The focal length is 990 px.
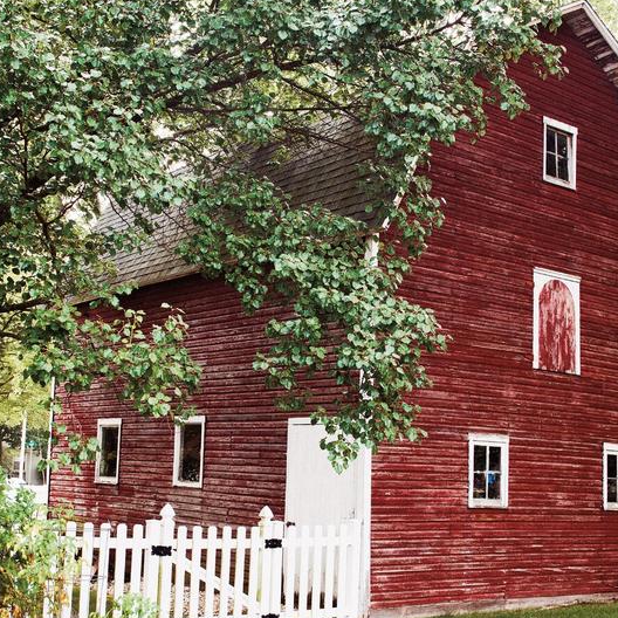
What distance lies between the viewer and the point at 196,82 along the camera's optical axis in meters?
11.8

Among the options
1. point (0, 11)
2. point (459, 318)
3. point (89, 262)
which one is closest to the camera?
point (0, 11)

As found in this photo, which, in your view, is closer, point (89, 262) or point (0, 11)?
point (0, 11)

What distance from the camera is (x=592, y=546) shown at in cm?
1650

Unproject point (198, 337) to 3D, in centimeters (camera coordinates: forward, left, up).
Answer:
(1713, 191, -49)

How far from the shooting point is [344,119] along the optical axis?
1716 cm

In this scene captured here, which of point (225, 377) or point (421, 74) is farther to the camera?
point (225, 377)

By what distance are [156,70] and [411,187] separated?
4.19 meters

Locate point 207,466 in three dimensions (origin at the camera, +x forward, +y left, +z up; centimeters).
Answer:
(1659, 169, -263)

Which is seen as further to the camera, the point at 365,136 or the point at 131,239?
the point at 365,136

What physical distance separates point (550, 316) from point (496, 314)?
1.31 meters

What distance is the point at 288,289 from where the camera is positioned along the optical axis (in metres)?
12.4

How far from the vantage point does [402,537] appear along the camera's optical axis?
45.8 feet

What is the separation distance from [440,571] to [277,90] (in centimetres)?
793

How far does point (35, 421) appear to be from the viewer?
35925 millimetres

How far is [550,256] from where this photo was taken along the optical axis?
1658 cm

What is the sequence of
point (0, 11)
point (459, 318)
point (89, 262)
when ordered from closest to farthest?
point (0, 11)
point (89, 262)
point (459, 318)

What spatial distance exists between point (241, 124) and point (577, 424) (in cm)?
804

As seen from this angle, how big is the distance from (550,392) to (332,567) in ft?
17.0

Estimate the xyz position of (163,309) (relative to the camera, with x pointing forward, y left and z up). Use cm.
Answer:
(1841, 270, -1)

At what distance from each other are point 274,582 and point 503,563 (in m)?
4.44

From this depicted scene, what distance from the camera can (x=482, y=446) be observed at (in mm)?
15234

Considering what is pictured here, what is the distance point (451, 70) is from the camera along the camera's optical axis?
41.8ft
